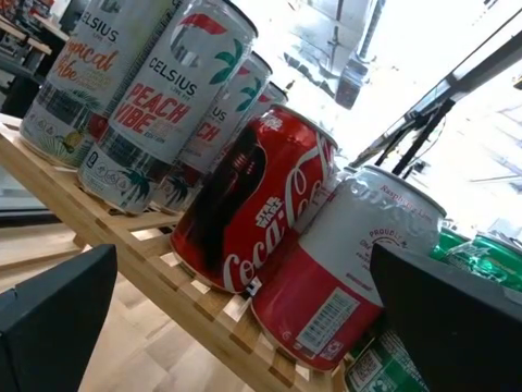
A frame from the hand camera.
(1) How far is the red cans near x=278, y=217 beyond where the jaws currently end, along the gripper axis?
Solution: 10.9 centimetres.
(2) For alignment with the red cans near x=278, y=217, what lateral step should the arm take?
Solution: 3.0 centimetres right.
